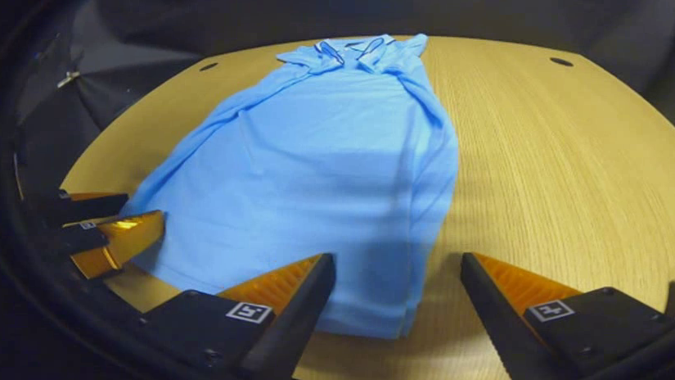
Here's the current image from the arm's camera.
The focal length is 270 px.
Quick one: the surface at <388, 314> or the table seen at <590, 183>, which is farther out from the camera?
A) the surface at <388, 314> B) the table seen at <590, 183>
B
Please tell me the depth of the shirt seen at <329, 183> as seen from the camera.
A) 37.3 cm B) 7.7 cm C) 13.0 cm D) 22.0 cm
D
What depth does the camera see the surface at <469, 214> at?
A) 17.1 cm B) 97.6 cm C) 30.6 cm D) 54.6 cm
A
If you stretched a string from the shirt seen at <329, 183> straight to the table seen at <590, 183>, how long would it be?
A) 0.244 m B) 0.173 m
A
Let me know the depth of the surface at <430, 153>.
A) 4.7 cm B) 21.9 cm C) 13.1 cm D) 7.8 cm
B
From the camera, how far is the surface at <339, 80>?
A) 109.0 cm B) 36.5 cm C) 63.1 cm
B
